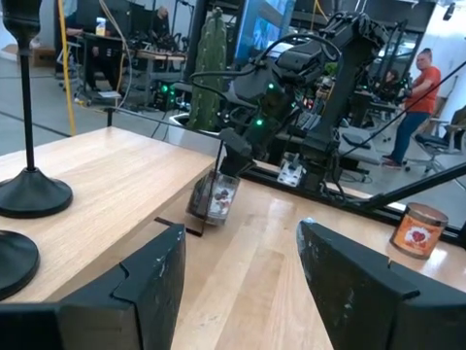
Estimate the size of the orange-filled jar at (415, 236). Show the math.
Physical size: about 10.5 cm
Edges: (407, 253), (430, 207)
Size in pixels = sqrt((430 - 407)^2 + (253 - 207)^2) = 51 px
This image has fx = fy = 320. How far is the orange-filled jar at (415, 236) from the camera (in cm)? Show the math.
Depth = focal length * physical size / size in pixels = 320 * 10.5 / 51 = 65.9 cm
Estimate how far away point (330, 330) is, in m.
0.084
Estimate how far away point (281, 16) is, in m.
1.407
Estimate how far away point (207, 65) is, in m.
0.651
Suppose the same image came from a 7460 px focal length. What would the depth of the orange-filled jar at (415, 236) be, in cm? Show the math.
Depth = focal length * physical size / size in pixels = 7460 * 10.5 / 51 = 1535.9 cm
